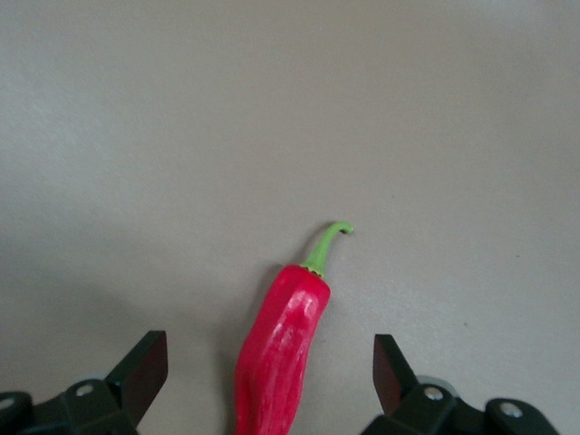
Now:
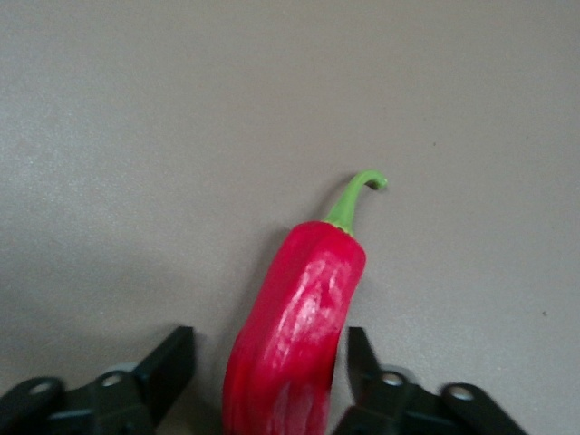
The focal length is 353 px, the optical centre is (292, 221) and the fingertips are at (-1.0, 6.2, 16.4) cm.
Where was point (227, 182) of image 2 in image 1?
[234, 230]
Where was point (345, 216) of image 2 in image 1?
[319, 261]
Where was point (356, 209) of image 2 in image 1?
[329, 251]
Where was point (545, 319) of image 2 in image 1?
[465, 328]
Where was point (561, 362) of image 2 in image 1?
[474, 357]
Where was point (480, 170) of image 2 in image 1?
[428, 217]
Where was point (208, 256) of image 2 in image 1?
[222, 285]
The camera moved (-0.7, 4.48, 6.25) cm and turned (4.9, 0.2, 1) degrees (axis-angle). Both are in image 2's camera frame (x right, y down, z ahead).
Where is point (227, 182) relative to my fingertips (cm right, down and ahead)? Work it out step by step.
In image 1: (234, 230)
Lens distortion: small
Corrected for the turn = (234, 230) rotated by (-4.9, -0.2, -1) degrees = (233, 261)
Shift in y = 261 − 182 = 79 px
Pixels from centre = 261 − 221 = 40 px
Depth = (focal length × move down − pixels from centre × move ahead) ÷ shift = (353 × 4.48 − 40 × 6.25) ÷ 79 = (1581.44 − 250) ÷ 79 = 1331.44 ÷ 79 = 16.9 cm
Right of the camera = (x − centre x) × depth ÷ focal length = (227 − 292) × 16.9 ÷ 353 = -3.1 cm
Down from the camera = (y − centre y) × depth ÷ focal length = (182 − 221) × 16.9 ÷ 353 = -1.9 cm
From the fingertips = (right, down, depth) − fingertips = (-3.1, -1.9, 16.9) − (-1.0, 6.2, 16.4) = (-2.1, -8.1, 0.5) cm
Would closing now pinch that exact spot? no
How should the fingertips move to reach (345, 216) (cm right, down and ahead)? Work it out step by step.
In image 1: (319, 261)
Lens distortion: small
Corrected for the turn = (319, 261) rotated by (-4.9, -0.2, -1) degrees = (319, 291)
Shift in y = 291 − 216 = 75 px
Pixels from centre = 291 − 221 = 70 px
Depth = (focal length × move down − pixels from centre × move ahead) ÷ shift = (353 × 4.48 − 70 × 6.25) ÷ 75 = (1581.44 − 437.5) ÷ 75 = 1143.94 ÷ 75 = 15.3 cm
Right of the camera = (x − centre x) × depth ÷ focal length = (345 − 292) × 15.3 ÷ 353 = 2.3 cm
Down from the camera = (y − centre y) × depth ÷ focal length = (216 − 221) × 15.3 ÷ 353 = -0.2 cm
From the fingertips = (right, down, depth) − fingertips = (2.3, -0.2, 15.3) − (-1.0, 6.2, 16.4) = (3.3, -6.4, -1.1) cm
Would closing now pinch that exact spot? no
